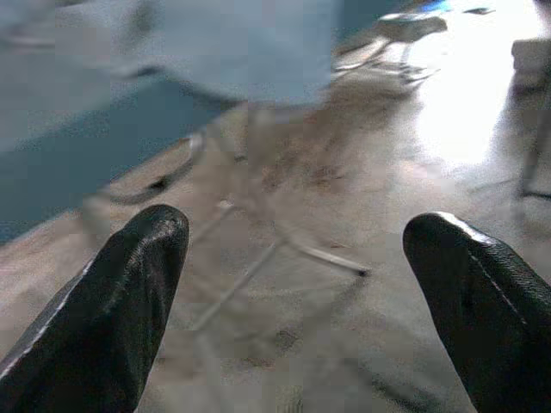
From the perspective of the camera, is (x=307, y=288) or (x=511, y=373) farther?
(x=307, y=288)

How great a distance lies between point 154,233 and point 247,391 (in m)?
0.84

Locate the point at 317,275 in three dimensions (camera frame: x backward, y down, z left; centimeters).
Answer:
(-97.4, 19.1, -10.8)

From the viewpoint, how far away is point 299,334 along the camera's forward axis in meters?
0.86

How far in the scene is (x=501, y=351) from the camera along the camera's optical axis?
6.3 centimetres

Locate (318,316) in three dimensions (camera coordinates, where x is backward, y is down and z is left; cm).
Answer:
(-88.8, 27.7, -10.3)

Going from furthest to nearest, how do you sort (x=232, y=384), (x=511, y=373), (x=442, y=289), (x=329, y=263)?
1. (x=329, y=263)
2. (x=232, y=384)
3. (x=442, y=289)
4. (x=511, y=373)

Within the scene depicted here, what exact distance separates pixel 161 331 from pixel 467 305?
67 mm

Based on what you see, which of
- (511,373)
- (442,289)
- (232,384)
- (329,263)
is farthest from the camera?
(329,263)

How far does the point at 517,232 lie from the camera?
958 millimetres

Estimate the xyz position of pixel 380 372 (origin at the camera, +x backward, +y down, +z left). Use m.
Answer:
(-0.796, 0.378, -0.233)

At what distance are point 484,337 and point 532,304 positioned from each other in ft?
0.04

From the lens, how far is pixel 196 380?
2.723 feet

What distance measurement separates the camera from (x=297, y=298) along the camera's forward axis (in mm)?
932

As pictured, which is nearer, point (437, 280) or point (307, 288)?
point (437, 280)

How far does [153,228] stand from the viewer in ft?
0.27

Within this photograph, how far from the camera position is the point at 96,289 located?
0.199ft

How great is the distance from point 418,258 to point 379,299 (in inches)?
33.66

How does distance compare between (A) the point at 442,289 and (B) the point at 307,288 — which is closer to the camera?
(A) the point at 442,289

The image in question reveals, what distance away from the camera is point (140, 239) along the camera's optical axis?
0.243 feet

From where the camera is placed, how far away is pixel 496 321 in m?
0.06

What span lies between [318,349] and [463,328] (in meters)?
0.83

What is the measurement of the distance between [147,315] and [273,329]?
33.86 inches
